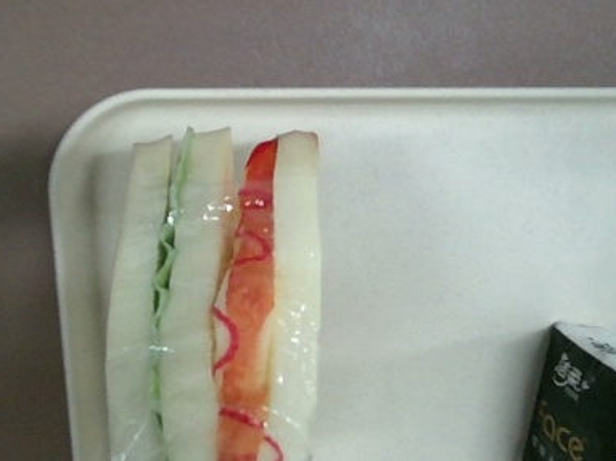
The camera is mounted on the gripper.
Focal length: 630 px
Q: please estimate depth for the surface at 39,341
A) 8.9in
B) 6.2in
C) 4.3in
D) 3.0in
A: A) 8.9in
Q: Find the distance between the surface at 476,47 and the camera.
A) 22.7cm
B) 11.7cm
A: A) 22.7cm
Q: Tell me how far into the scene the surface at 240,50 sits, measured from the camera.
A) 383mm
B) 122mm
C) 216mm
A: C) 216mm
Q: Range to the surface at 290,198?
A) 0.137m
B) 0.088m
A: A) 0.137m
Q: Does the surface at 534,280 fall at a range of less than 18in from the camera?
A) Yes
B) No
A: A) Yes
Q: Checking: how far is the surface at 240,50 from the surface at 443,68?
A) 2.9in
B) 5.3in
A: A) 2.9in
